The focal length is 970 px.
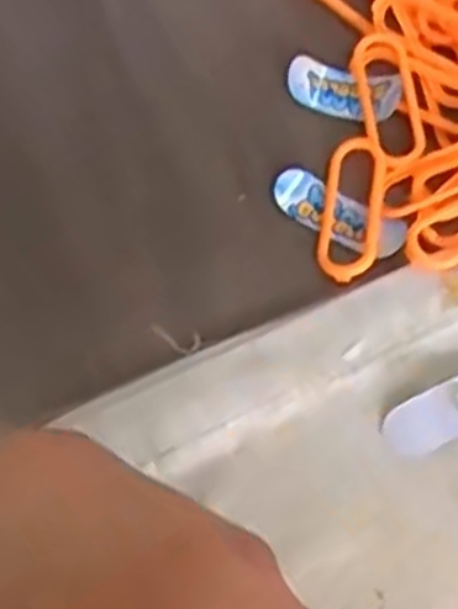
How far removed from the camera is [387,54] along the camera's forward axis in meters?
0.35

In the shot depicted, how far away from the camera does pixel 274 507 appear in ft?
0.97

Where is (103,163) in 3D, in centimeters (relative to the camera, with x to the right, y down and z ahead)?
(-4.4, -5.0, 34.9)

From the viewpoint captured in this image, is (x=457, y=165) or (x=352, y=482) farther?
(x=457, y=165)

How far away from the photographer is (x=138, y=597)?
14.3 cm

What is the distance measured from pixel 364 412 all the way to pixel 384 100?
0.378 feet

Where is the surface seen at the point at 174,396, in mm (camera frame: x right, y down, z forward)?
(-17, 29, 307)

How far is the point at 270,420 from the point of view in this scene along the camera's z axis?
0.30 meters

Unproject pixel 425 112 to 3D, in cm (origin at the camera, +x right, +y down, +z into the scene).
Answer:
(7.1, -7.0, 34.6)

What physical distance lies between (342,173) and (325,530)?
124 mm

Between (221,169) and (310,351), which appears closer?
(310,351)

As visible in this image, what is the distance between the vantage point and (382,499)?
0.29m

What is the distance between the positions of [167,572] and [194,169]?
21.7 centimetres

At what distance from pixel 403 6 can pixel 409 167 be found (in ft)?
0.22

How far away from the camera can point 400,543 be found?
0.29 m

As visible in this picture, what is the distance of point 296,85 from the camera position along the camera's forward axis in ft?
1.15

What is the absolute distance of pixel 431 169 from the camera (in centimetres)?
33.4

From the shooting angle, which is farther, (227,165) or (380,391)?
(227,165)

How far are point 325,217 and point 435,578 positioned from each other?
0.12m

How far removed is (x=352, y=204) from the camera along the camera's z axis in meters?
0.34

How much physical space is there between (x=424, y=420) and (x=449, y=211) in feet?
0.25
